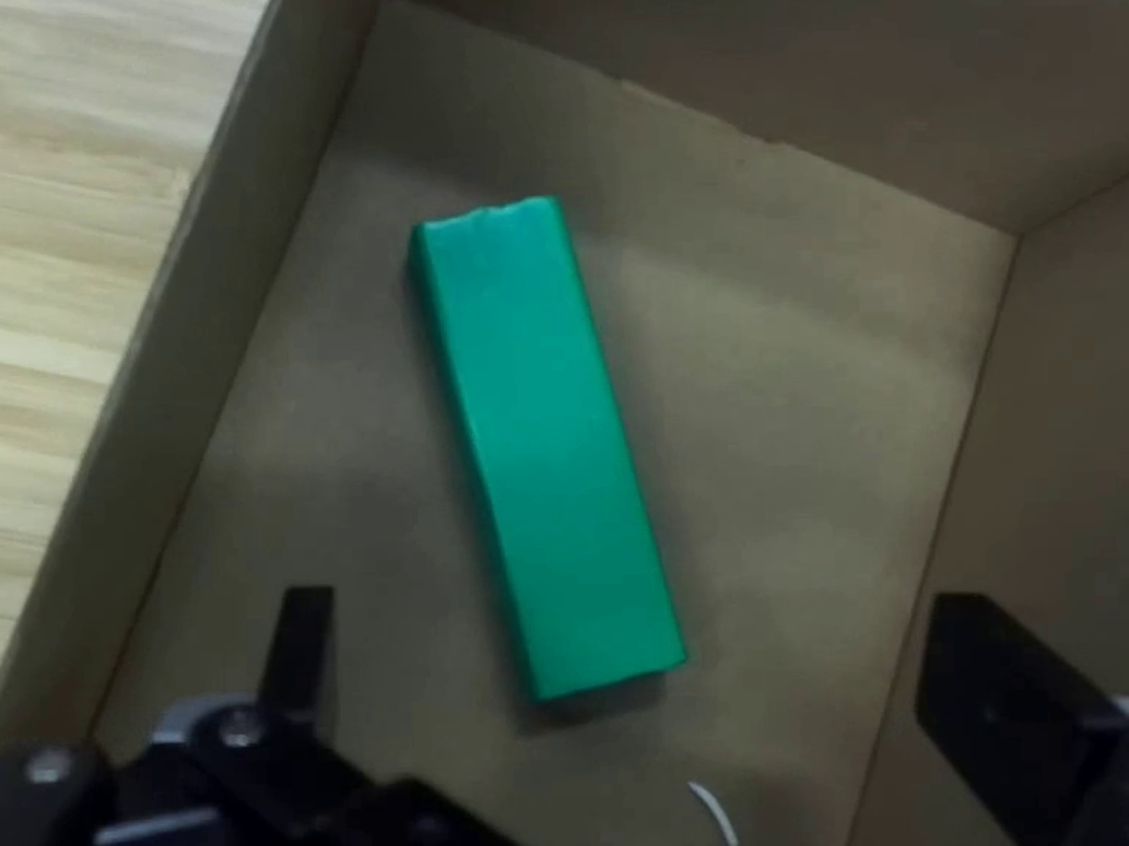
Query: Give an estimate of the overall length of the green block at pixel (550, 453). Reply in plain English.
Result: 3.5 inches or so.
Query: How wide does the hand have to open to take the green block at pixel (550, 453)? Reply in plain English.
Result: About 1.1 inches across.
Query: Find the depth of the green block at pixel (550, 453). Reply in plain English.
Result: Roughly 7.6 inches.
